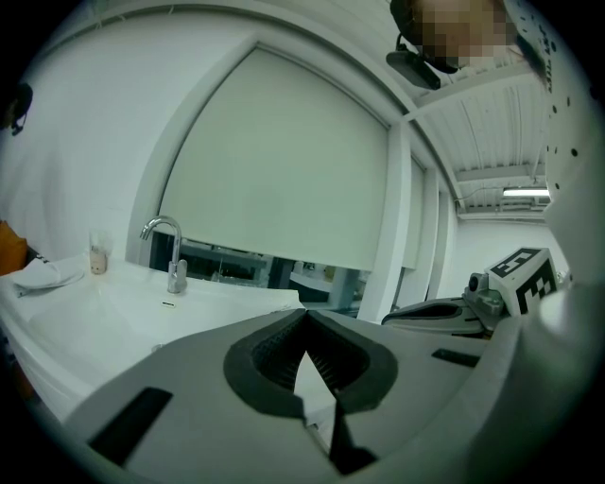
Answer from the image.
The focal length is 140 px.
<question>How far back from the lens is the surface at column 338, row 243, in centimeters? Format: JSON</question>
<answer>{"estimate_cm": 94.5}</answer>
<question>How far back from the lens is the surface at column 426, row 208, in centimeters? Format: JSON</question>
<answer>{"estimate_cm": 151.1}</answer>
<question>How far back from the lens is the surface at column 216, row 181, in centimeters? Format: JSON</question>
<answer>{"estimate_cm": 61.0}</answer>
<question>How far back from the lens is the surface at column 246, row 294, in centimeters? Format: JSON</question>
<answer>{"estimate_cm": 52.1}</answer>
<question>How far back from the lens is the surface at column 337, row 250, in centimeters? Format: JSON</question>
<answer>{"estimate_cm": 94.6}</answer>
